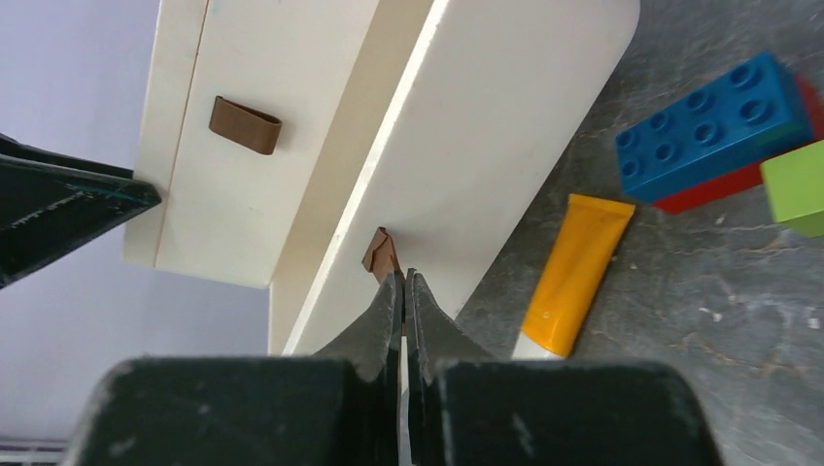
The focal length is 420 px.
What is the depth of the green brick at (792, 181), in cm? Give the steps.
Physical size ≈ 2.7 cm
Edges: (792, 151), (792, 228)
Size in the image = 228 - 151 = 77 px
Distance = focal length · physical size / size in the image = 420 · 2.7 / 77 = 14.7 cm
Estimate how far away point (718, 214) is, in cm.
18.8
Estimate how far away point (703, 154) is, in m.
0.16
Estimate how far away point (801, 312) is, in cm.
15.4
